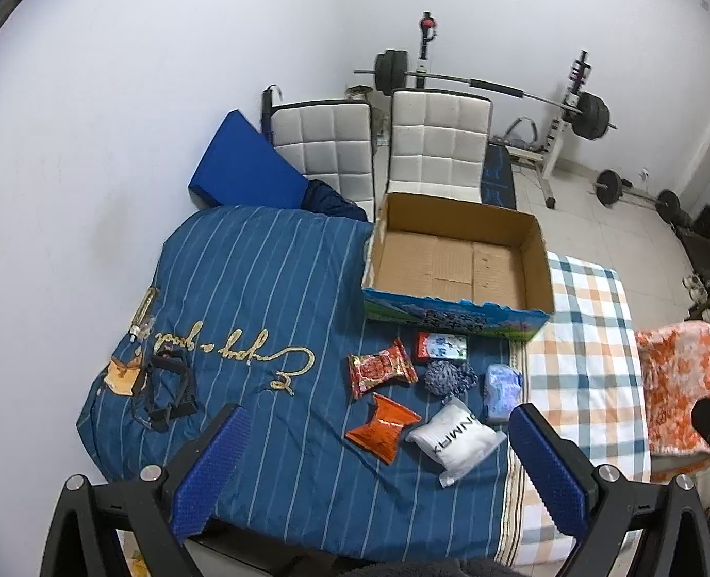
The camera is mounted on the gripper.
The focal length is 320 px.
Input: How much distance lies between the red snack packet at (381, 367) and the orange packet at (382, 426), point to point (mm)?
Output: approx. 99 millimeters
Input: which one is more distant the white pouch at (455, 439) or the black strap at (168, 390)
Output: the black strap
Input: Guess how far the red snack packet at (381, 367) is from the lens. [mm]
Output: approx. 518 millimeters
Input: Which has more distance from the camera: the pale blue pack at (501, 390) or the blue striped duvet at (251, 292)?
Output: the blue striped duvet
